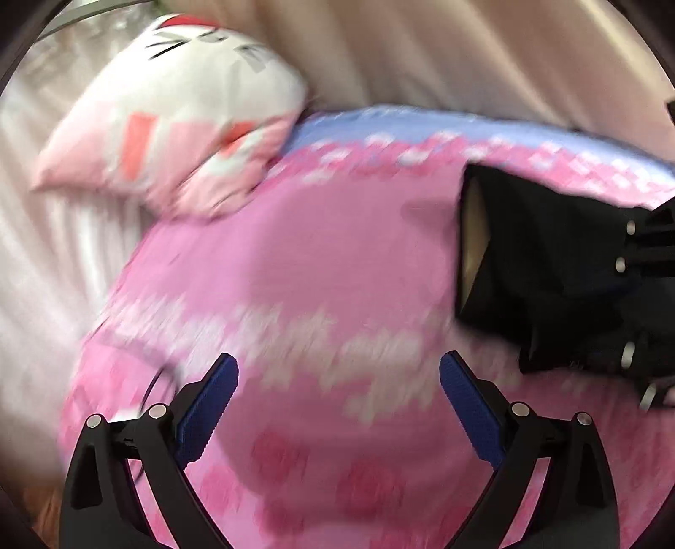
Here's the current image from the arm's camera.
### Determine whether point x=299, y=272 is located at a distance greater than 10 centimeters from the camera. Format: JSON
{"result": true}

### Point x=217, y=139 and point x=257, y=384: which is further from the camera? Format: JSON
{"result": "point x=217, y=139"}

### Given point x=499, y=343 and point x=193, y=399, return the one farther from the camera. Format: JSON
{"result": "point x=499, y=343"}

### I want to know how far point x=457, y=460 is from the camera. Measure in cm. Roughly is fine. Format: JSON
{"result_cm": 11}

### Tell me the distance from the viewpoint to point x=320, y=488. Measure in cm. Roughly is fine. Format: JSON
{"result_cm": 11}

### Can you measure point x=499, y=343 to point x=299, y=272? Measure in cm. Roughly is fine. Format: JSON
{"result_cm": 16}

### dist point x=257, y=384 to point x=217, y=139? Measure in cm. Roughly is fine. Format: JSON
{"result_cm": 28}

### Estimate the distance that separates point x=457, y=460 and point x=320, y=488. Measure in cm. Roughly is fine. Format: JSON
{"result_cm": 8}

